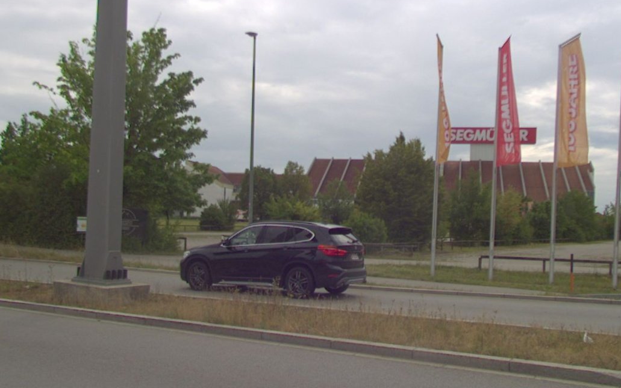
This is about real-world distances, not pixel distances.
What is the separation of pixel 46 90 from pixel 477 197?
48.7m

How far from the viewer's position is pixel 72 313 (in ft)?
30.3

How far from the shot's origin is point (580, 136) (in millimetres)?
19472

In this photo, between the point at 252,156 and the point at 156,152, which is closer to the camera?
the point at 252,156

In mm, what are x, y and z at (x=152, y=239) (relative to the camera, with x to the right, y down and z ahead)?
(-7463, 2084, 28339)

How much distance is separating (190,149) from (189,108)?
8.76 ft

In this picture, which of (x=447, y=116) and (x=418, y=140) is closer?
(x=447, y=116)

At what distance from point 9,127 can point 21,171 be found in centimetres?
3206

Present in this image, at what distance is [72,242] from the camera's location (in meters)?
26.1

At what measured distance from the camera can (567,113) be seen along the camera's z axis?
65.8 feet

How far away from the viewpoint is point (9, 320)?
913cm

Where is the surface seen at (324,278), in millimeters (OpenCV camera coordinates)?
(292, 1661, 11965)

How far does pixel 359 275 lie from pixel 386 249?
0.89 meters

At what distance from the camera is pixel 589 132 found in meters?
19.4

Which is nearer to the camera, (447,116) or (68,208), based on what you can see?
(447,116)

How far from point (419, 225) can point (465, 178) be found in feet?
68.6

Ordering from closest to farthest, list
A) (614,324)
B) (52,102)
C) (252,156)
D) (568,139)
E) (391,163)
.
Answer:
(614,324) < (568,139) < (252,156) < (52,102) < (391,163)

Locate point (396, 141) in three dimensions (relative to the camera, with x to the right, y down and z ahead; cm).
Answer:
(673, -403, 4746)

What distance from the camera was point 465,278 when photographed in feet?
65.4

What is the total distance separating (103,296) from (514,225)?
66.2m

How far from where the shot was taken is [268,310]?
9.98 m

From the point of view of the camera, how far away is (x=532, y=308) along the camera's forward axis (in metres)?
11.1

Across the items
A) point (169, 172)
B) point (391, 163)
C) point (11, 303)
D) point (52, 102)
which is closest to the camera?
point (11, 303)
